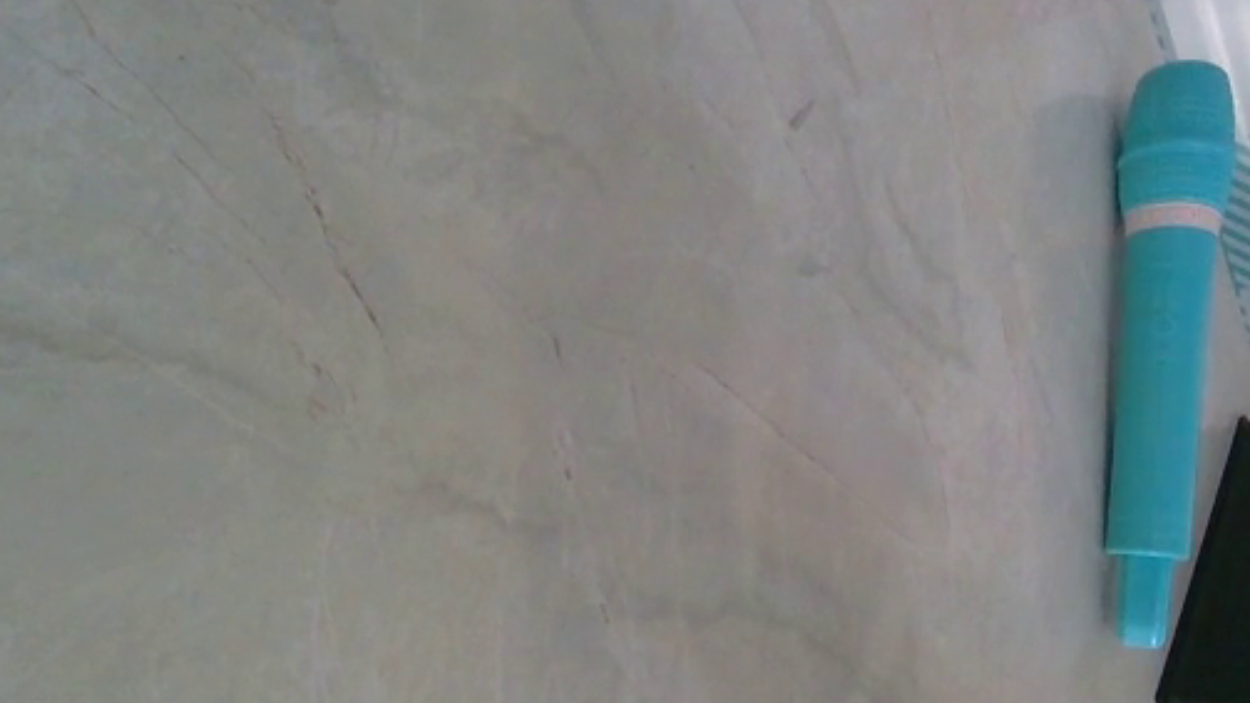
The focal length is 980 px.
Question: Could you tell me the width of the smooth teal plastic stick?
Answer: Approx. 3.7 cm

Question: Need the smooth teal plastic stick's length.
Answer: Approx. 23.6 cm

